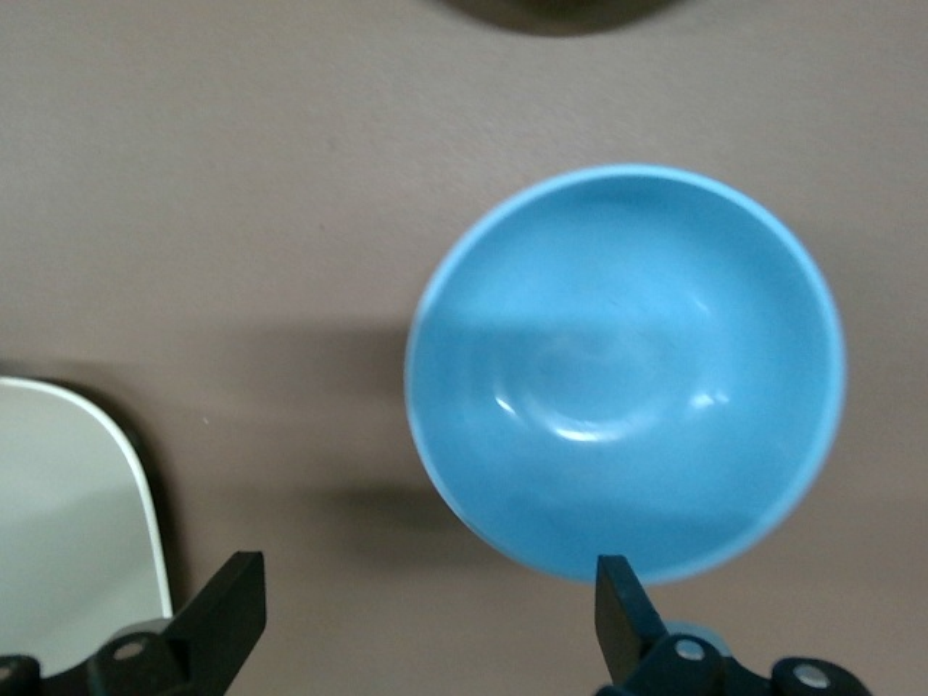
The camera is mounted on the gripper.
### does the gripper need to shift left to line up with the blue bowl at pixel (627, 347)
Nope

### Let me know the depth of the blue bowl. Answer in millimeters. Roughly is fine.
220 mm from the camera.

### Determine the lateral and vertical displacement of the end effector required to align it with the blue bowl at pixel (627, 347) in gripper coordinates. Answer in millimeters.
You'd move 72 mm right and 60 mm up.

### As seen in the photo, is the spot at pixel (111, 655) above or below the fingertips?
In the photo, the spot at pixel (111, 655) is below the fingertips.

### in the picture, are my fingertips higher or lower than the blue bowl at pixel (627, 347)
The fingertips are lower in the picture.

